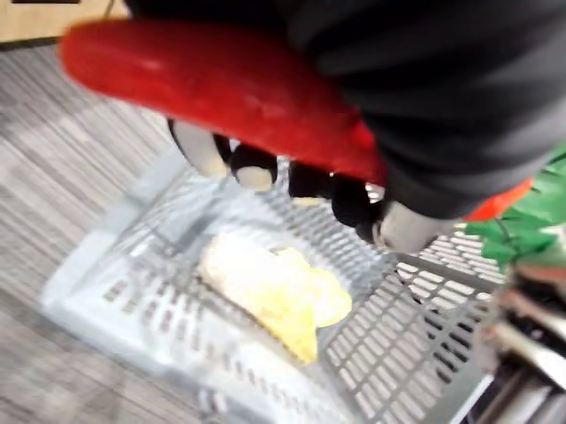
[INFO] the carrot located at (221, 88) camera distance (centimetres): 6.7
[INFO] depth gap the spot at pixel (543, 262) vs the spot at pixel (342, 93) (centimetres): 8.2
[INFO] measured depth of the spot at pixel (76, 295) (centimetres): 13.4
[INFO] the spot at pixel (309, 168) compared to the spot at pixel (104, 408), nearer: spot at pixel (309, 168)
[INFO] range to the spot at pixel (258, 182) (centimetres): 11.1
[INFO] the spot at pixel (318, 122) depth (from camera) (centimetres): 7.5
